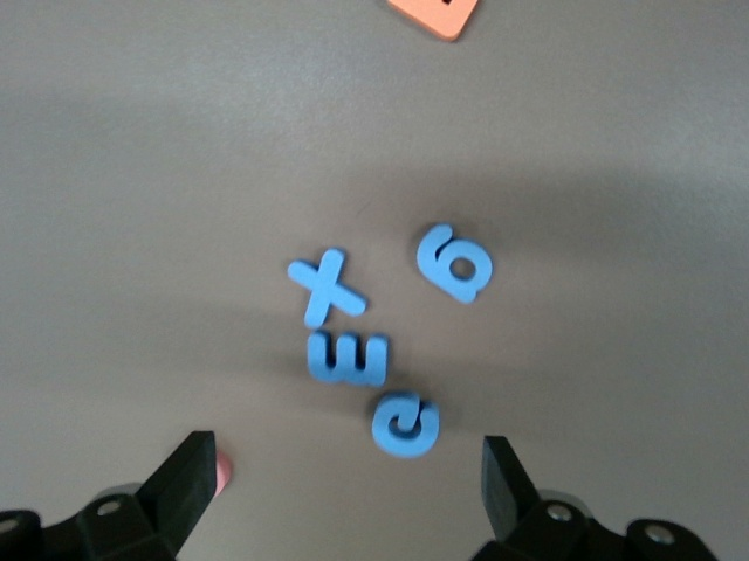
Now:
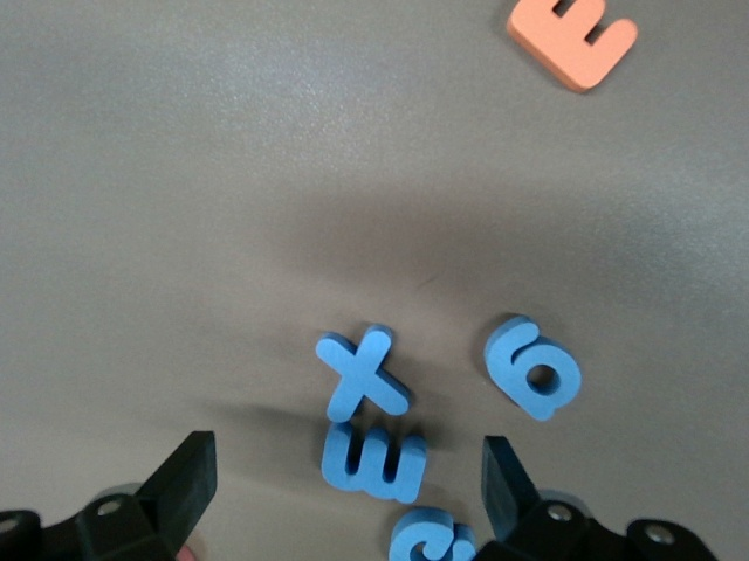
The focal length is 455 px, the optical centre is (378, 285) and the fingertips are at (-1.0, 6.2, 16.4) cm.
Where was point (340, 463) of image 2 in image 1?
[322, 361]
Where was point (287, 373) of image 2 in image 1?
[269, 293]
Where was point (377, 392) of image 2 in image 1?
[339, 299]
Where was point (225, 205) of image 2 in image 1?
[204, 172]
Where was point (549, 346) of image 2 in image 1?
[462, 241]
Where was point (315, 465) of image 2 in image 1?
[302, 366]
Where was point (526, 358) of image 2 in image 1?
[446, 254]
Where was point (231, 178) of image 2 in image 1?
[205, 151]
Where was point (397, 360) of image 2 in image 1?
[350, 272]
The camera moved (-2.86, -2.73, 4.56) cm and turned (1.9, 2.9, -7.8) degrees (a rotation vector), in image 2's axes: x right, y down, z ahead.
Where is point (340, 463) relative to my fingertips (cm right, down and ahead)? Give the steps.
Match in image 1: (322, 361)
Lens distortion: small
Without the rotation = (322, 361) rotated by (-1.9, -2.9, 7.8) degrees = (287, 367)
Disparity in y = 367 - 463 = -96 px
Pixels from centre = 367 - 285 = 82 px
Depth = (focal length * move down - pixels from centre * move ahead) / disparity = (455 * (-2.73) - 82 * 4.56) / (-96) = (-1242.15 - 373.92) / (-96) = -1616.07 / (-96) = 16.8 cm
Right of the camera = (x - centre x) * depth / focal length = (340 - 378) * 16.8 / 455 = -1.4 cm
Down from the camera = (y - centre y) * depth / focal length = (463 - 285) * 16.8 / 455 = 6.6 cm
From the fingertips = (right, down, depth) - fingertips = (-1.4, 6.6, 16.8) - (-1.0, 6.2, 16.4) = (-0.4, 0.4, 0.4) cm
Between the fingers? yes
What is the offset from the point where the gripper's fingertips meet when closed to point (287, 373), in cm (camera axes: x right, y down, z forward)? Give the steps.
Match in image 1: (269, 293)
Lens distortion: small
Without the rotation = (269, 293) rotated by (-1.9, -2.9, 7.8) degrees = (243, 292)
Disparity in y = 292 - 373 = -81 px
Pixels from centre = 292 - 285 = 7 px
Depth = (focal length * move down - pixels from centre * move ahead) / disparity = (455 * (-2.73) - 7 * 4.56) / (-81) = (-1242.15 - 31.92) / (-81) = -1274.07 / (-81) = 15.7 cm
Right of the camera = (x - centre x) * depth / focal length = (287 - 378) * 15.7 / 455 = -3.1 cm
Down from the camera = (y - centre y) * depth / focal length = (373 - 285) * 15.7 / 455 = 3.0 cm
From the fingertips = (right, down, depth) - fingertips = (-3.1, 3.0, 15.7) - (-1.0, 6.2, 16.4) = (-2.1, -3.2, -0.7) cm
Between the fingers? no
